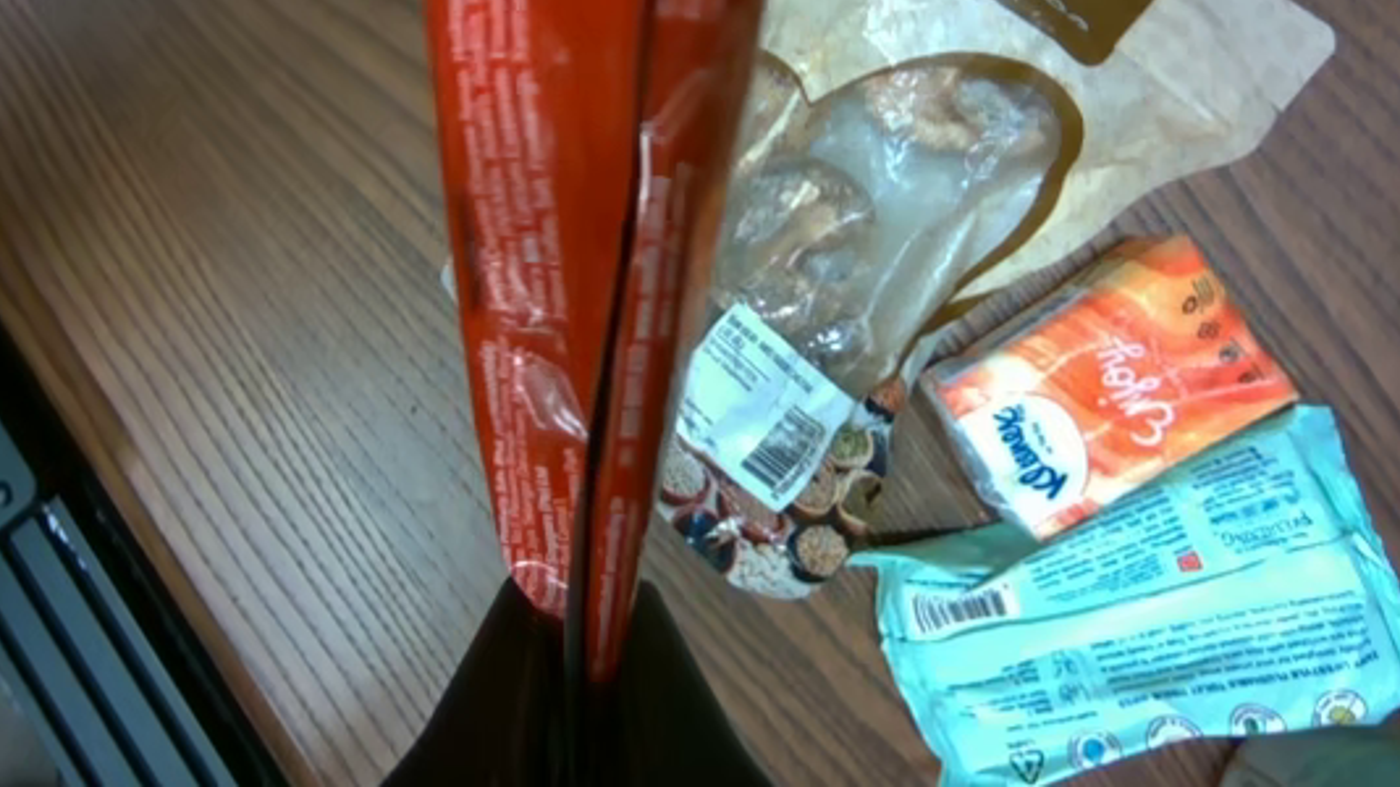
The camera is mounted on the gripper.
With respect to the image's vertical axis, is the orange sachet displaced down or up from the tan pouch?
down
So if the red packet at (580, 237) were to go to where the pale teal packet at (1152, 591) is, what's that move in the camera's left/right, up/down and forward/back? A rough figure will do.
right: 15 centimeters, down: 8 centimeters and forward: 15 centimeters
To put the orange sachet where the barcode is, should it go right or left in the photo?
left
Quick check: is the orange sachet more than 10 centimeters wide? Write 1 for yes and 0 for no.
0
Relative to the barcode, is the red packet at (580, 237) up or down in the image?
up
